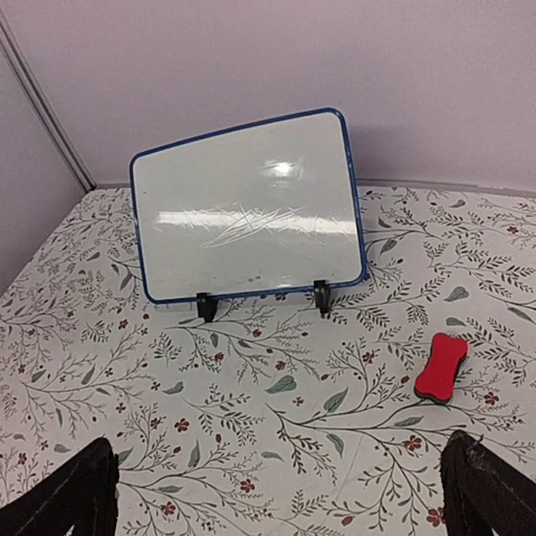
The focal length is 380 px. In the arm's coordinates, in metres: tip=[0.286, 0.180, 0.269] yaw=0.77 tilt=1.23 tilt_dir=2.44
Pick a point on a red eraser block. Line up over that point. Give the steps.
Red eraser block: at (434, 382)
Going straight down, the gripper lands at: (355, 528)
Gap right in the picture: about 0.091 m
Gap up in the picture: about 0.123 m
Picture right, in the arm's axes = (cos(yaw), sin(yaw)) = (cos(0.77), sin(0.77)) = (0.718, 0.696)
Picture up, in the arm's axes = (-sin(yaw), cos(yaw)) = (-0.696, 0.718)
Move = gap right * picture right + gap up * picture up = 0.091 * (0.718, 0.696) + 0.123 * (-0.696, 0.718) = (-0.020, 0.152) m
Target = tip + move = (0.286, 0.180) + (-0.020, 0.152) = (0.266, 0.332) m
Length of the move = sqrt((-0.020)^2 + 0.152^2) = 0.153 m
Lined up already (within 0.02 m)? 0.153 >= 0.02, so no
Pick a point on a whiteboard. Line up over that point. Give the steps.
Whiteboard: at (246, 209)
Going straight down, the gripper lands at: (355, 528)
Gap right in the picture: about -0.077 m
Gap up in the picture: about 0.341 m
Picture right, in the arm's axes = (cos(yaw), sin(yaw)) = (cos(0.77), sin(0.77)) = (0.718, 0.696)
Picture up, in the arm's axes = (-sin(yaw), cos(yaw)) = (-0.696, 0.718)
Move = gap right * picture right + gap up * picture up = -0.077 * (0.718, 0.696) + 0.341 * (-0.696, 0.718) = (-0.293, 0.191) m
Target = tip + move = (0.286, 0.180) + (-0.293, 0.191) = (-0.007, 0.371) m
Length of the move = sqrt((-0.293)^2 + 0.191^2) = 0.350 m
Lined up already (within 0.02 m)? 0.350 >= 0.02, so no
